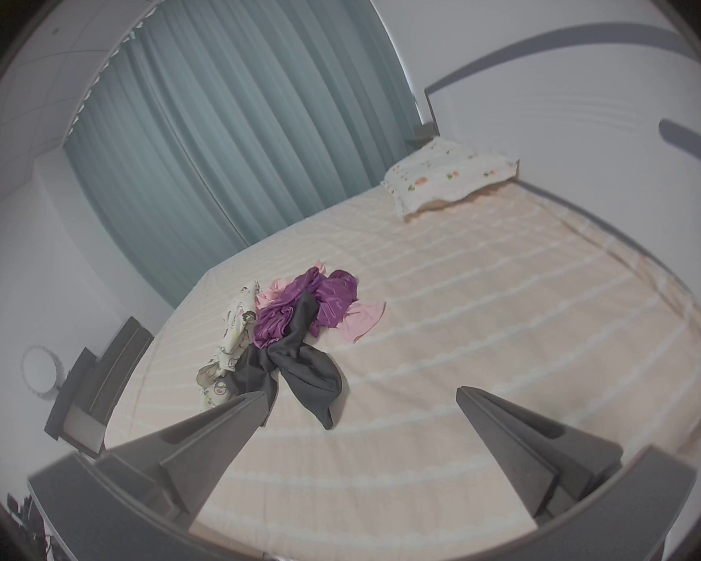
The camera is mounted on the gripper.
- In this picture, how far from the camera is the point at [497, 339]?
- 26.2 cm
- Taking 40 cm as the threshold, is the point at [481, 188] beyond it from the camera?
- yes
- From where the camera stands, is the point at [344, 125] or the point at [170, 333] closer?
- the point at [170, 333]
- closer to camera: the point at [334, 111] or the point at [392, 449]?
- the point at [392, 449]
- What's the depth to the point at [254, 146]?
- 130.8 cm
